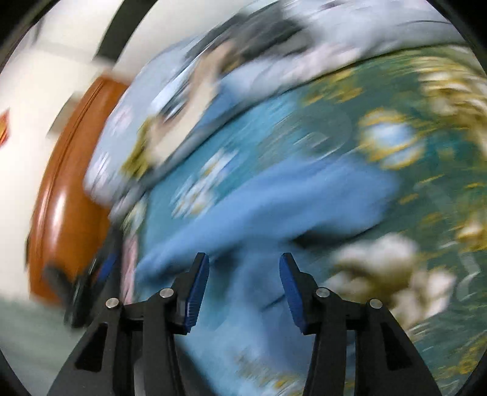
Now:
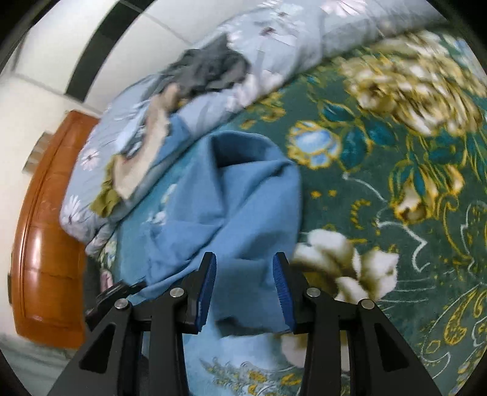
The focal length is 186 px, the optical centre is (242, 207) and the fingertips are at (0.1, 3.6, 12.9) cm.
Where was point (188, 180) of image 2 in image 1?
[234, 151]
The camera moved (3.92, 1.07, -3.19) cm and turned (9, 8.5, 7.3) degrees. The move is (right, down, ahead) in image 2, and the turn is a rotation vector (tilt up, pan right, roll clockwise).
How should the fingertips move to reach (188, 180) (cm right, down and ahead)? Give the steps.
In image 1: (234, 151)
Lens distortion: too large to triangulate
Estimated depth: about 27.3 cm
Right of the camera: about -8.2 cm
Down from the camera: about -4.1 cm
Offset = (right, down, depth) - fingertips = (-8.2, -4.1, 27.3) - (0.1, 3.6, 12.9) = (-8.3, -7.7, 14.4) cm
Between the fingers? no
